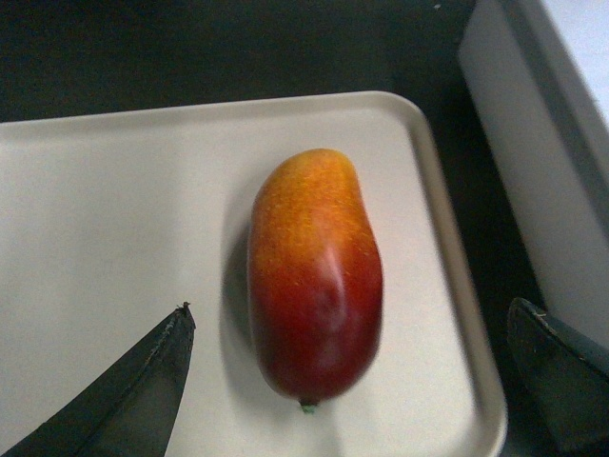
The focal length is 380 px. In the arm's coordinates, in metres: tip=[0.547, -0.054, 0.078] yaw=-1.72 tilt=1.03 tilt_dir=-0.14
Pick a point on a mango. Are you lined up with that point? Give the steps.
Mango: pixel (314, 276)
Going straight down, the gripper lands at: (340, 354)
Gap right in the picture: about -0.009 m
Gap up in the picture: about 0.026 m
Picture right, in the arm's axes = (cos(yaw), sin(yaw)) = (cos(-1.72), sin(-1.72)) = (-0.149, -0.989)
Picture up, in the arm's axes = (-sin(yaw), cos(yaw)) = (0.989, -0.149)
Move = gap right * picture right + gap up * picture up = -0.009 * (-0.149, -0.989) + 0.026 * (0.989, -0.149) = (0.027, 0.005) m
New position = tip + move = (0.547, -0.054) + (0.027, 0.005) = (0.574, -0.049) m
Length of the move = sqrt(0.027^2 + 0.005^2) = 0.027 m
Lined up (within 0.02 m)? 0.027 >= 0.02, so no
